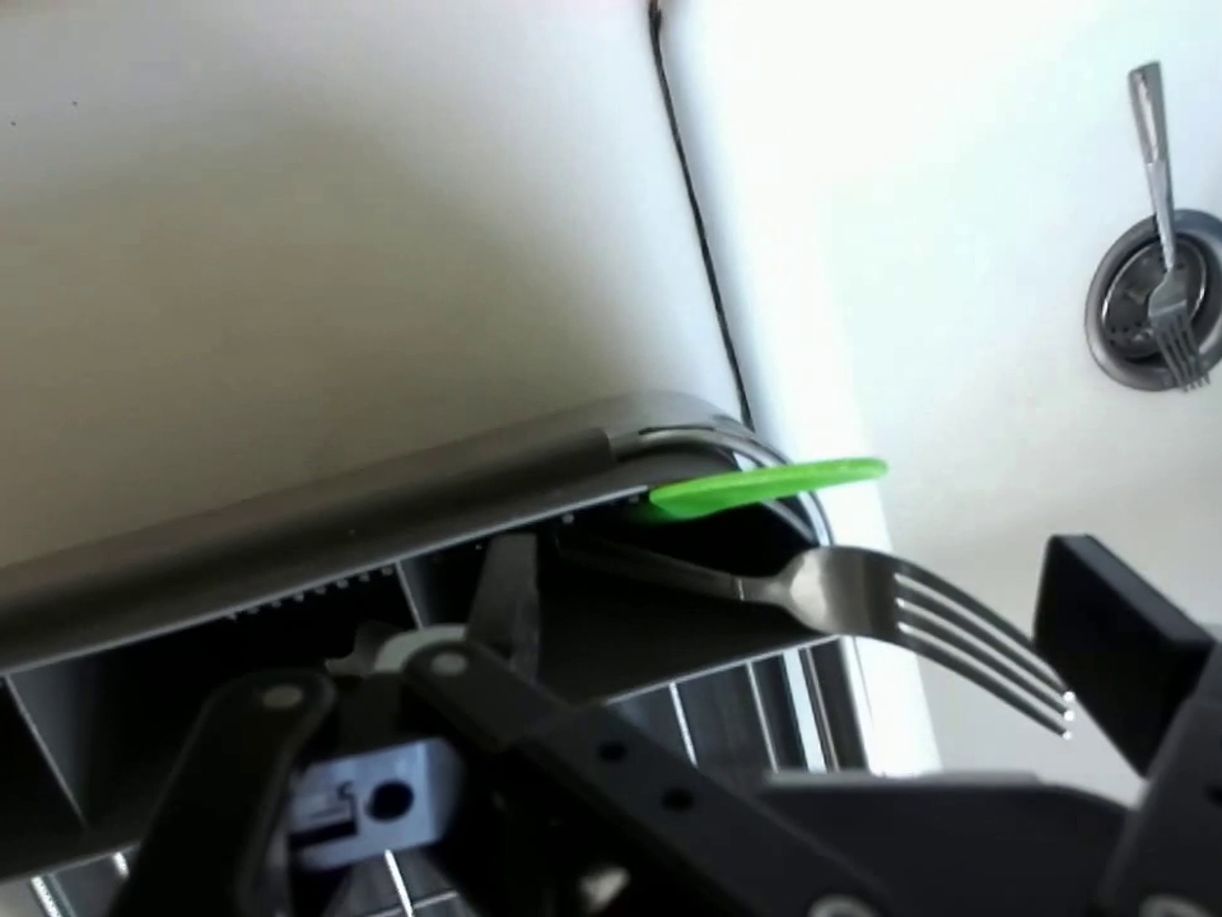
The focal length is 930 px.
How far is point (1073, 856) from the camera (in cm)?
8.6
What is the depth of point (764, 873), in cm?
7.3
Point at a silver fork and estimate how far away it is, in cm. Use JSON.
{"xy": [854, 590], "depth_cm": 22.1}
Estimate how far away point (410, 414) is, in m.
0.364
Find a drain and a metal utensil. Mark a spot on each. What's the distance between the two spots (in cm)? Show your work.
Drain: at (1211, 256), depth ≈ 58.8 cm
Metal utensil: at (1171, 297), depth ≈ 59.5 cm
Offset in the image plane ≈ 3.2 cm
Depth offset = 59.5 - 58.8 = 0.7 cm
Total distance = sqrt(offset in the image plane^2 + depth offset^2) = sqrt(3.2^2 + 0.7^2) = 3.3 cm
